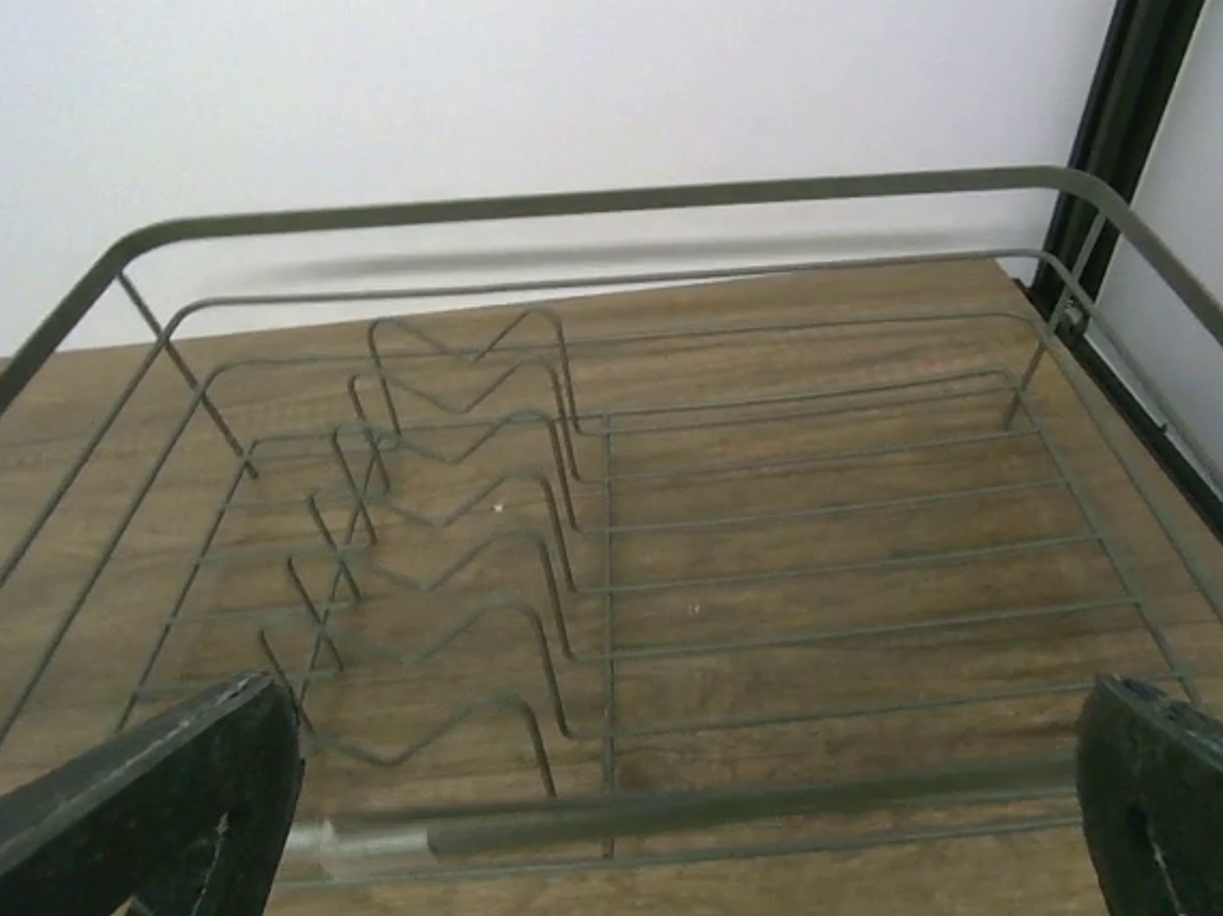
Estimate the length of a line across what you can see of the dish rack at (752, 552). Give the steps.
True span ≈ 25.2 cm
Edge pixels: (647, 192), (692, 858)
Apparent span = √((692 − 647)² + (858 − 192)²) = 668 px
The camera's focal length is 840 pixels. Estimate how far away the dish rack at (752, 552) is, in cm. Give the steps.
Distance = focal length × true span / apparent span = 840 × 25.2 / 668 = 31.7 cm
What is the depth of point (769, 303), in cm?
48.7
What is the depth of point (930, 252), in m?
0.519
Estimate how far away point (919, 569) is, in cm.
34.2
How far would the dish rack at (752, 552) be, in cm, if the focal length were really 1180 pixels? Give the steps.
Distance = focal length × true span / apparent span = 1180 × 25.2 / 668 = 44.5 cm
